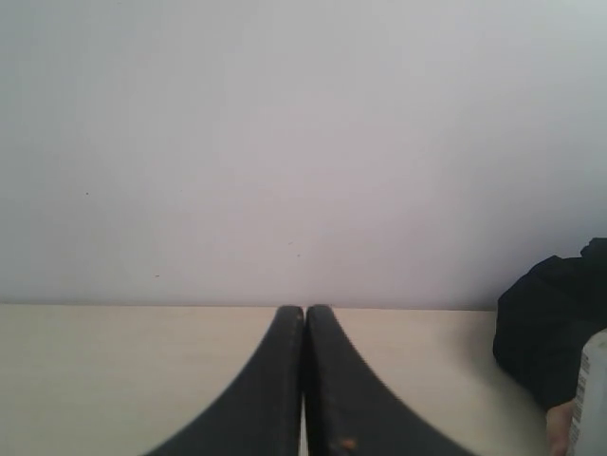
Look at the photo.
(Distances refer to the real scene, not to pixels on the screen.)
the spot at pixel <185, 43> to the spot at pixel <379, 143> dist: 27.3cm
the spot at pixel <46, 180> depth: 60.8cm
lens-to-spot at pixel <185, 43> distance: 55.8cm
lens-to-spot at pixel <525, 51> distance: 59.2cm
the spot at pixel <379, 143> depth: 62.2cm
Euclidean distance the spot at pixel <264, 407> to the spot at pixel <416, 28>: 57.6cm
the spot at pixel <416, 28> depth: 57.1cm
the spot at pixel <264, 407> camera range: 7.2cm
